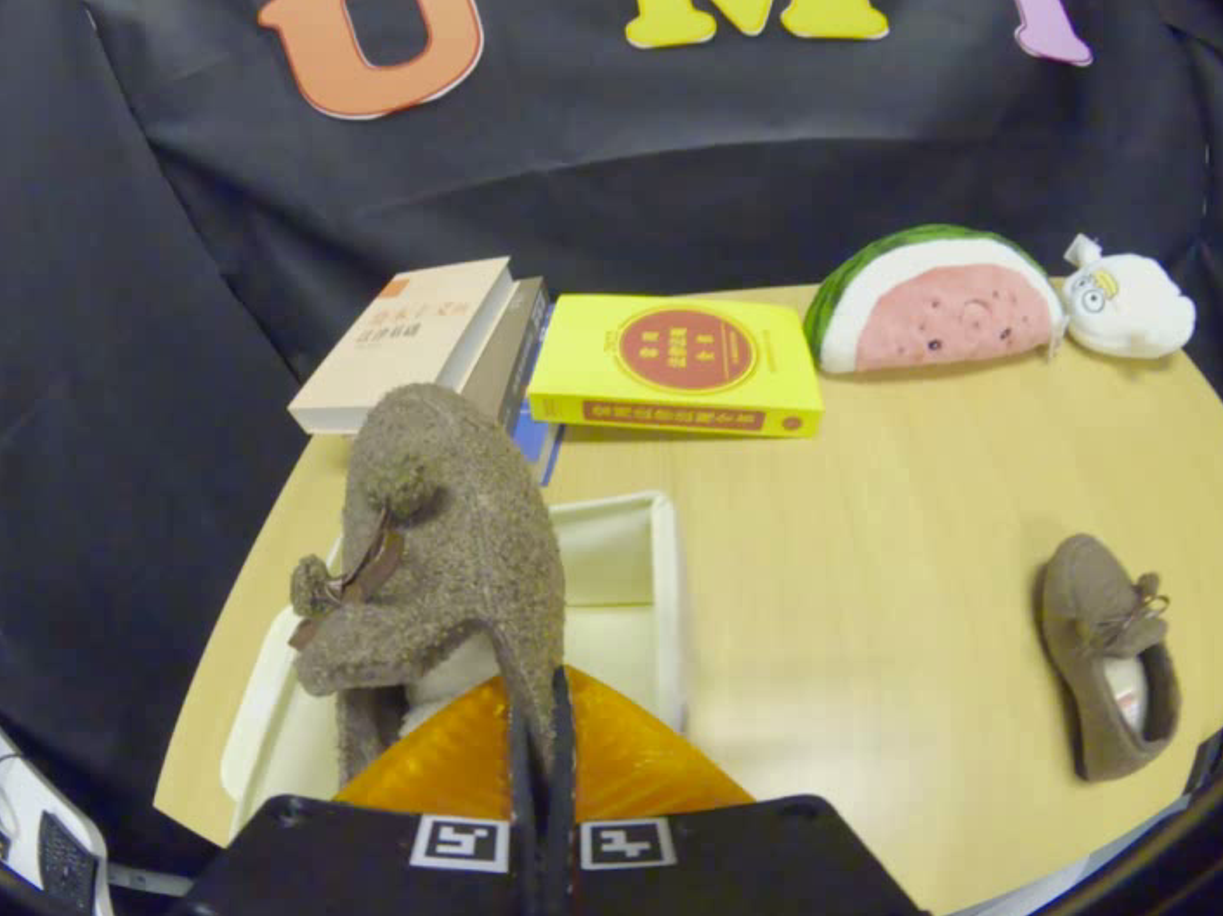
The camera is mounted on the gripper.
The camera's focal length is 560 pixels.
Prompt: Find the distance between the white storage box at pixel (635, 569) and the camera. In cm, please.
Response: About 31 centimetres.

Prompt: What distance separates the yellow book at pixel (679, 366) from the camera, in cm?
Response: Estimated at 51 centimetres.

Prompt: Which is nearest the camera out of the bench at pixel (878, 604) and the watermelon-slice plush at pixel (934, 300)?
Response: The bench sits closer.

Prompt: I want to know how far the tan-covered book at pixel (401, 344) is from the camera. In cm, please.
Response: Looks like 54 centimetres.

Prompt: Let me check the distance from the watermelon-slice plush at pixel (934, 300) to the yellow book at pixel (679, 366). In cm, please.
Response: Close to 27 centimetres.

